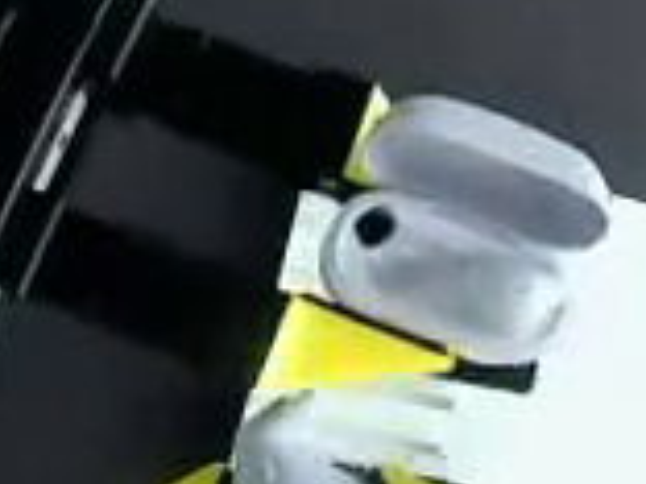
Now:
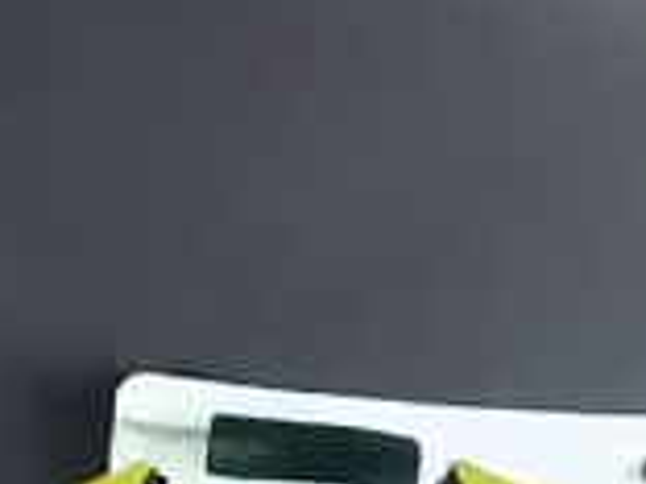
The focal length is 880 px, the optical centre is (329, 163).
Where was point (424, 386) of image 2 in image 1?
hidden
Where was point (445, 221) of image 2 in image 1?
[595, 42]
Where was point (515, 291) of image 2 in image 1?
out of view
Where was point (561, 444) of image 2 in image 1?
out of view
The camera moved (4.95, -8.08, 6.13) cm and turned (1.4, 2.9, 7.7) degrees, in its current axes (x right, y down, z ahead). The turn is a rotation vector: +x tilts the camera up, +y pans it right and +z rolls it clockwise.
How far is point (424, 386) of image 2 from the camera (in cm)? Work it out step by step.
Match in image 1: hidden, so can't triangulate
Depth by eye ~ 30.9 cm
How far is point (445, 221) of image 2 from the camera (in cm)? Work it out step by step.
Match in image 1: (595, 42)
Lens distortion: too large to triangulate
Depth by eye ~ 32.5 cm
